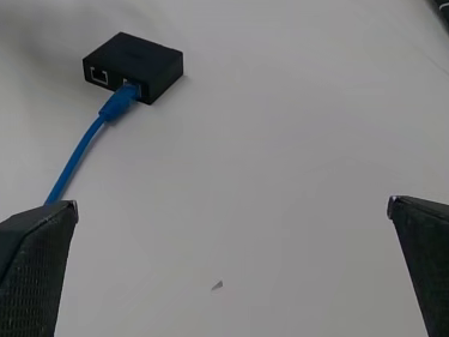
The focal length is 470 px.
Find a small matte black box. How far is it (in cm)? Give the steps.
Location: (140, 62)
Opposite edges: (91, 53), (174, 81)
Apparent span = sqrt((174 - 91)^2 + (81 - 53)^2) = 88 px
Actual span: about 6.0 cm
Depth = focal length * actual span / apparent span = 470 * 6.0 / 88 = 32.0 cm
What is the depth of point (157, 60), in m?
0.321
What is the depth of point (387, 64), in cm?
36.0
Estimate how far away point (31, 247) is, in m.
0.077
